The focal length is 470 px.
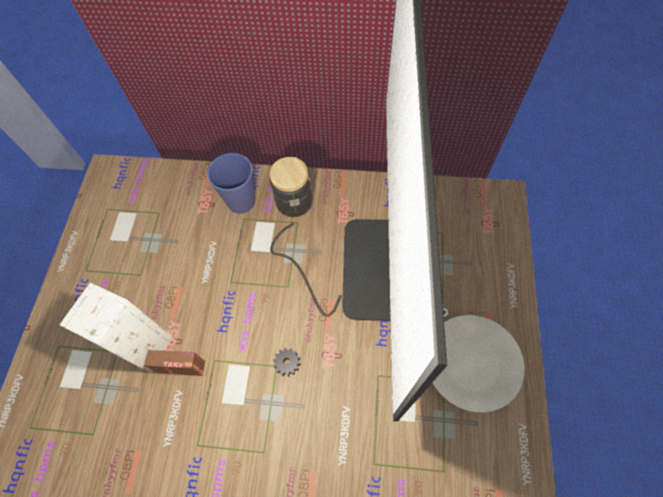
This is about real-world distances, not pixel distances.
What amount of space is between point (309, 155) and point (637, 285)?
135.2 cm

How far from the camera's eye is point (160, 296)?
94.1 centimetres

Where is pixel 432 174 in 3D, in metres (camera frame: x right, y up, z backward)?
(0.090, 0.067, -0.422)

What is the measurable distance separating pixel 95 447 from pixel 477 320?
28.33 inches

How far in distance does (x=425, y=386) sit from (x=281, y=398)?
47.9 cm

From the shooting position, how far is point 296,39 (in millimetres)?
1032

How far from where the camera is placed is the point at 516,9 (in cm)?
91.9

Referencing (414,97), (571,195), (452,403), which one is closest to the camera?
(414,97)

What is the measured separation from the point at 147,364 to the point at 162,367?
2.7 centimetres

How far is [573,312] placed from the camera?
5.730 ft

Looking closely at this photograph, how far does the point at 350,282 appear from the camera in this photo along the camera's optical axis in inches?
36.62

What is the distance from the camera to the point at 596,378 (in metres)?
1.641

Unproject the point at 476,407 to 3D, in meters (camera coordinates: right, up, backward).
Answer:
(0.250, -0.274, -0.813)

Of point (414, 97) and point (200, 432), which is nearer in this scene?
point (414, 97)

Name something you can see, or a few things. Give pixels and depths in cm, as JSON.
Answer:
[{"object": "box", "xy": [175, 362], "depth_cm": 81.1}, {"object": "plate", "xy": [480, 364], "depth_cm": 85.8}, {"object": "cup", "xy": [231, 177], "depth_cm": 100.5}]

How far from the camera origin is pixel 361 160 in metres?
1.399

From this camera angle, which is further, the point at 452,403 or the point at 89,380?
the point at 89,380

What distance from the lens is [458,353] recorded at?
0.868 metres
